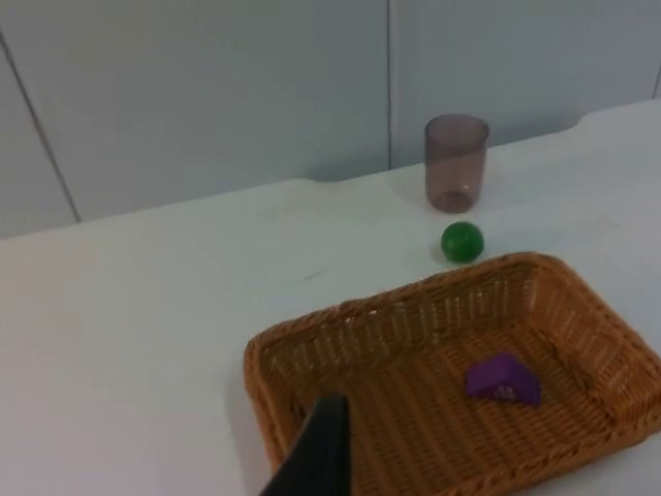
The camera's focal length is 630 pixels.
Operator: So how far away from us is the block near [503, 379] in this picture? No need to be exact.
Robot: approx. 52 cm
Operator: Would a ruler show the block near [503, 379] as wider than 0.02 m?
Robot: yes
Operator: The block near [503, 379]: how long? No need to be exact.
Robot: approx. 6 cm
